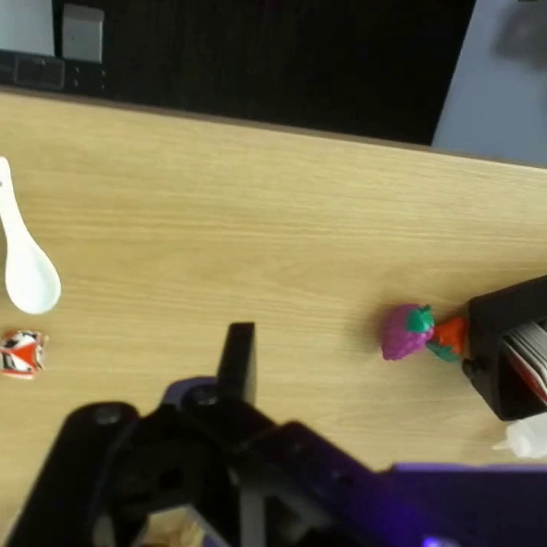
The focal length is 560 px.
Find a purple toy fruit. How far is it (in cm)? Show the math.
Location: (409, 325)
Edge pixels: (382, 331), (433, 331)
Span in pixels = 433 - 382 = 51 px
Real span ~ 5.6 cm
Distance = focal length * real span / span in pixels = 560 * 5.6 / 51 = 61.5 cm
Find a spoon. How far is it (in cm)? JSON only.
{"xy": [31, 272], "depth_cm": 49.6}
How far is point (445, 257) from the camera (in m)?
0.59
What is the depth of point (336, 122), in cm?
136.7
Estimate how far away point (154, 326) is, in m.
0.57
